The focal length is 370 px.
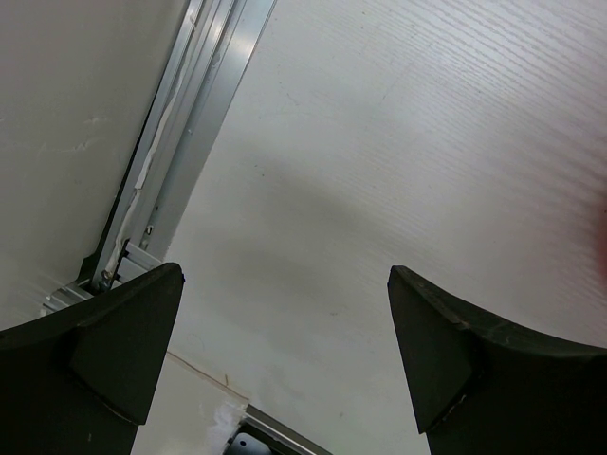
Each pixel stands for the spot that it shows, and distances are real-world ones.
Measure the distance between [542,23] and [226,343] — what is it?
346 mm

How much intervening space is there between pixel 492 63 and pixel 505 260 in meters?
0.138

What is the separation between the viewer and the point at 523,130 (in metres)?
0.249

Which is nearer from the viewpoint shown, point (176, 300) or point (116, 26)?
point (176, 300)

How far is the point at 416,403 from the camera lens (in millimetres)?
115

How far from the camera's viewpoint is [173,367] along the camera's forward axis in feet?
1.200

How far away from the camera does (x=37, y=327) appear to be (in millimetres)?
84

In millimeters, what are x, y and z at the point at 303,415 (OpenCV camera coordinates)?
(7, 178, 356)

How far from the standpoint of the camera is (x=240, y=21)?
0.278 m

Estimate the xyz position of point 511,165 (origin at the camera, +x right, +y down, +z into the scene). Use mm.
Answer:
(150, -46, 256)

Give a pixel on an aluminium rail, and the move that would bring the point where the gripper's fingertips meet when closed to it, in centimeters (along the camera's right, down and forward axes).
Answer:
(191, 124), offset (-8.5, -10.8, 17.0)

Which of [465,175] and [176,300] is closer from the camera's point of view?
[176,300]

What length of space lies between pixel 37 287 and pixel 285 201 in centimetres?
25.5

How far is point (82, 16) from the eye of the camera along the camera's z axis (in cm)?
23.2

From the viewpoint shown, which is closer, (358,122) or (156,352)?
(156,352)

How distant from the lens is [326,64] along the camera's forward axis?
10.44 inches

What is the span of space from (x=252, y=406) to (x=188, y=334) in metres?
0.096

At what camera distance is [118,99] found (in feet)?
1.003
